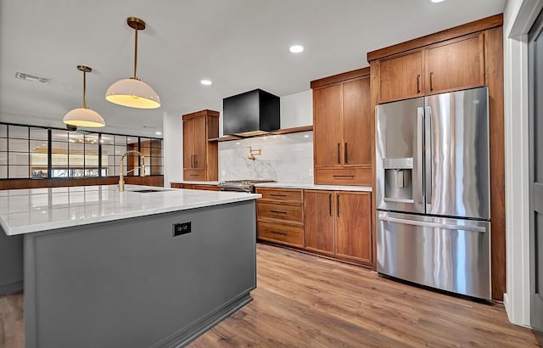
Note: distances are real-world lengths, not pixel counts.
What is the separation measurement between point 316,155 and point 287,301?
203 cm

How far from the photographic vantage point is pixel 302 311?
6.61 feet

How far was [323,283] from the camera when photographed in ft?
8.30

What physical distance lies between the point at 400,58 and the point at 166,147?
15.6 feet

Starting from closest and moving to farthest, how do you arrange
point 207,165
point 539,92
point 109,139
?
point 539,92 → point 207,165 → point 109,139

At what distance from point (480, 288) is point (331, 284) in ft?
3.92

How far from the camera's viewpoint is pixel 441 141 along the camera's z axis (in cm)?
226

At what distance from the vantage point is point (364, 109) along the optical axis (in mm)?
3186

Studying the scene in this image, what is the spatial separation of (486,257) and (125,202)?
2.78 metres

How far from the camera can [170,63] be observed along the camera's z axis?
3.04 m

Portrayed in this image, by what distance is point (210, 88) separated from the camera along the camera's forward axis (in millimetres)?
3965

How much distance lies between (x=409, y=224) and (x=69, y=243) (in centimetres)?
256

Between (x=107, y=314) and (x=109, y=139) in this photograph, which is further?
(x=109, y=139)

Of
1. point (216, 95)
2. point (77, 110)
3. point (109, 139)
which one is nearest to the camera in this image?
point (77, 110)

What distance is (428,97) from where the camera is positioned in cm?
233

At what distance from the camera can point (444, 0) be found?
193 centimetres

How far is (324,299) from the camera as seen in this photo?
7.23ft

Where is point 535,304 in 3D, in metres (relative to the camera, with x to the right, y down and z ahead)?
(1.69, 0.83, 1.66)

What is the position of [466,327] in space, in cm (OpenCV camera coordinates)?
(135, 106, 180)

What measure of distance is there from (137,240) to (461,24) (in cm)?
301

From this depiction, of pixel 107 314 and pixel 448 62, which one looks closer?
pixel 107 314

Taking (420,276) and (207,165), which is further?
(207,165)

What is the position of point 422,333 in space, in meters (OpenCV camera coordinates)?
(1.01, 1.06, 1.73)
